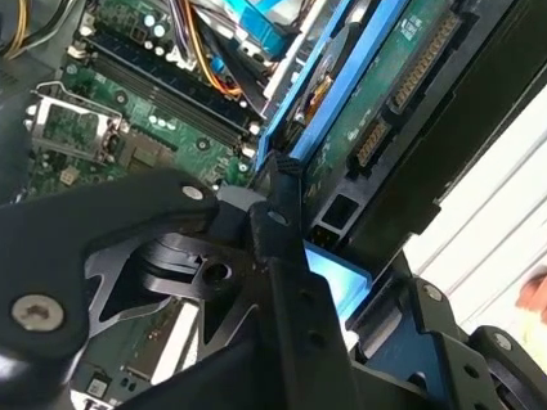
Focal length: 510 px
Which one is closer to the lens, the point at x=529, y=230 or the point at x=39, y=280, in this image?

point at x=39, y=280

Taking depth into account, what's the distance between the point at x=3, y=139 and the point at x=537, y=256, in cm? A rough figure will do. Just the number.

47

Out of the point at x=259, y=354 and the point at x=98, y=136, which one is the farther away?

point at x=98, y=136

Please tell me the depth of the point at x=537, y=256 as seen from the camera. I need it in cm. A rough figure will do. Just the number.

46

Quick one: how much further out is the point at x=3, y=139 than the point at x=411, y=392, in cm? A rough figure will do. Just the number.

31

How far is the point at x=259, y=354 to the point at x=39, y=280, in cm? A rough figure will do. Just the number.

3

